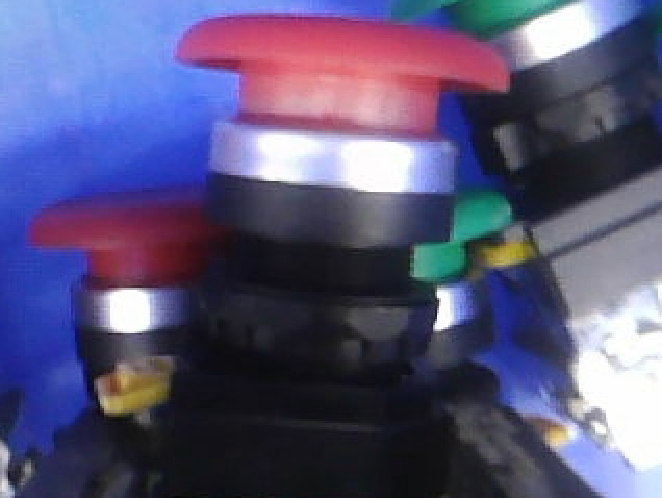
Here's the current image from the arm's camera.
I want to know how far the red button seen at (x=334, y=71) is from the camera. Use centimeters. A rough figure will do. 11cm.
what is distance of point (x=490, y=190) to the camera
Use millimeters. 143mm.
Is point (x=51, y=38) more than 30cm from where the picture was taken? Nope.
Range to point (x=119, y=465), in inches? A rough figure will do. 4in.
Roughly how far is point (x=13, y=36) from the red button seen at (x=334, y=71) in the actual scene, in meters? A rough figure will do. 0.07m.
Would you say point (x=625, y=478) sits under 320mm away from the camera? Yep.
